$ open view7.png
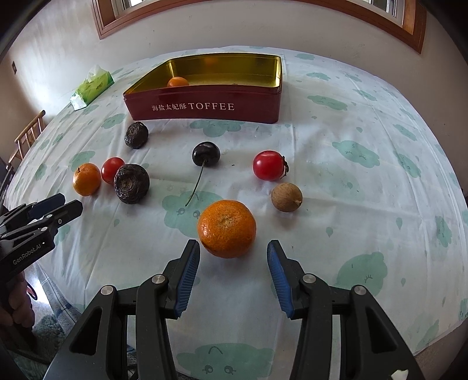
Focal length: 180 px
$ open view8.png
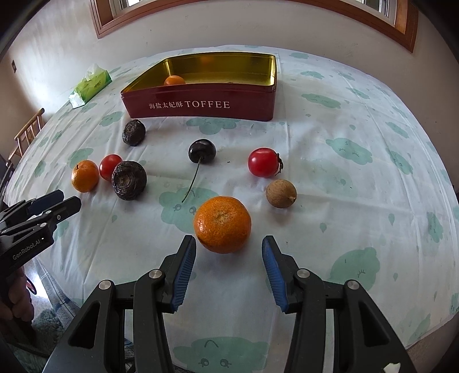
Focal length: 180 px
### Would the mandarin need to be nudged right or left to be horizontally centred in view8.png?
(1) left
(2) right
(2) right

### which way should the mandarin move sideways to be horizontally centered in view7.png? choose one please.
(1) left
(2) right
(2) right

